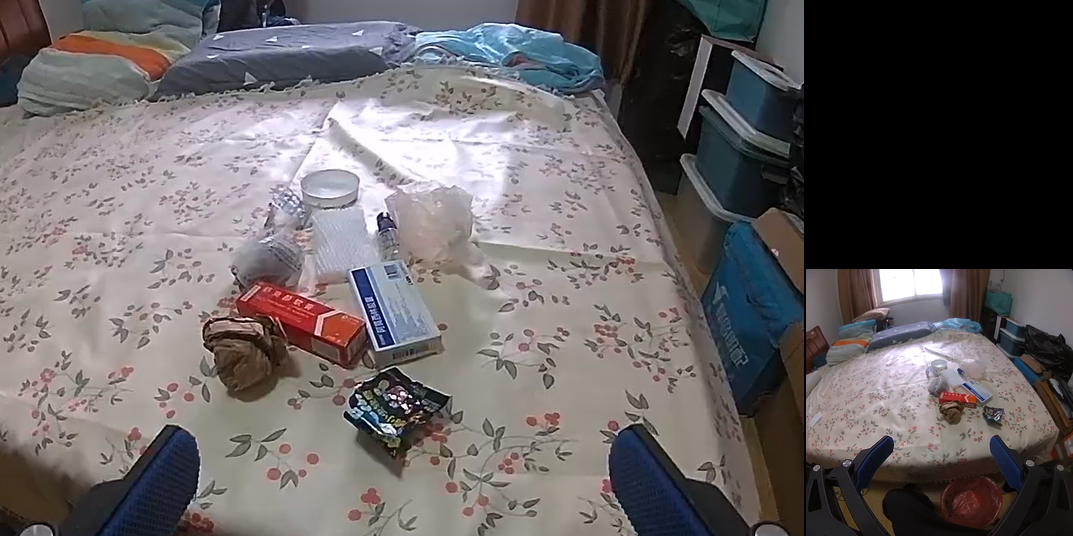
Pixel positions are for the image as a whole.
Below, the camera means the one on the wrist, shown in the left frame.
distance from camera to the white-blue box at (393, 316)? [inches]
20.1 inches
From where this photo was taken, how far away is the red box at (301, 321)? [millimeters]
493 millimeters
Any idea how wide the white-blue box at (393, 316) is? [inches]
2.5 inches
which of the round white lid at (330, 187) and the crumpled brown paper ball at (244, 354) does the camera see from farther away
The round white lid
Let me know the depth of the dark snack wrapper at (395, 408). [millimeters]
430 millimeters
